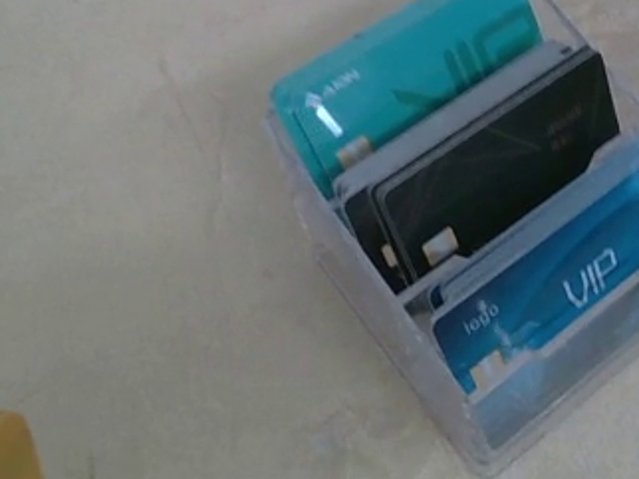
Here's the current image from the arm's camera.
Sideways move to line up with the blue VIP card located at [348, 102], please. 1.9 cm to the left
If you want to line up with the blue credit card located at [552, 285], is it a left or a right move? right
distance camera the blue VIP card located at [348, 102] 23.2 cm
Could you estimate how far the blue credit card located at [552, 285] is from the camera? 23.2 cm
